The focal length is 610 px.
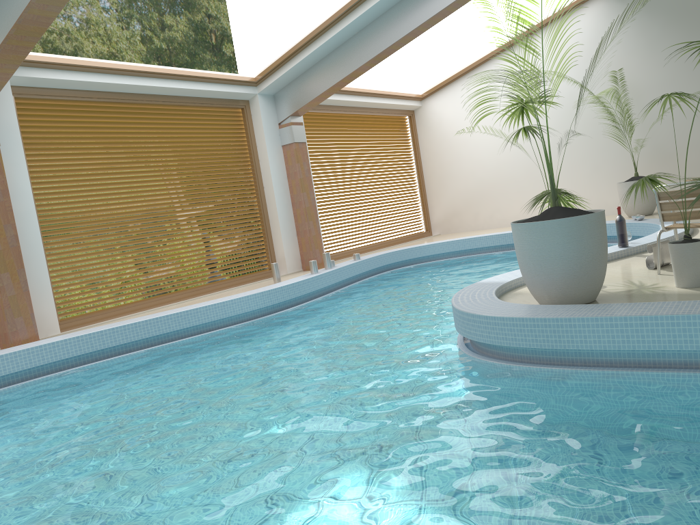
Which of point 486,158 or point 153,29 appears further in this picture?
point 153,29

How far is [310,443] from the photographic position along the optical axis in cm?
321

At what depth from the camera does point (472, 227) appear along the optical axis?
14.0 m

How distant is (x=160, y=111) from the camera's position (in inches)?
359

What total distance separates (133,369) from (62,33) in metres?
14.4

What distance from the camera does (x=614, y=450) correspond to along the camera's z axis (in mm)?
2592

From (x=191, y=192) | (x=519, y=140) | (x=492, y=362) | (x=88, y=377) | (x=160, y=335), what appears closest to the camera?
(x=492, y=362)

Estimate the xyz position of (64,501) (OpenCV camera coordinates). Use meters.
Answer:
(-1.40, 1.17, 2.97)

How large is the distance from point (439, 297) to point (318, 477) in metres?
4.57

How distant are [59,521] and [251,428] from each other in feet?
3.75

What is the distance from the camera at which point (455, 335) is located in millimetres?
5140

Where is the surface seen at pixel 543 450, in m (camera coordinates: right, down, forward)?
(0.86, 0.84, 2.70)

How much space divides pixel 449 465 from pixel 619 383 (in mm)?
1285

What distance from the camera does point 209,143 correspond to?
9831 mm

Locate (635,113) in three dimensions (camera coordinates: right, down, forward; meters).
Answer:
(5.43, -2.84, 11.53)

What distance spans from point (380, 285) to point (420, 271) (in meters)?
1.16

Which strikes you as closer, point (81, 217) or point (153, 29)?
point (81, 217)

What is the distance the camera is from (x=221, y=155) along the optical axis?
997cm

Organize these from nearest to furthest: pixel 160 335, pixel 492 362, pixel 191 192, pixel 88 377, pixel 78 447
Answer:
pixel 78 447
pixel 492 362
pixel 88 377
pixel 160 335
pixel 191 192

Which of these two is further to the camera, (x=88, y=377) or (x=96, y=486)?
(x=88, y=377)

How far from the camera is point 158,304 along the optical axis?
28.1ft

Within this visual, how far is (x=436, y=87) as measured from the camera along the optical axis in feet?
45.2

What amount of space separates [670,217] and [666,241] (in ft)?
1.59
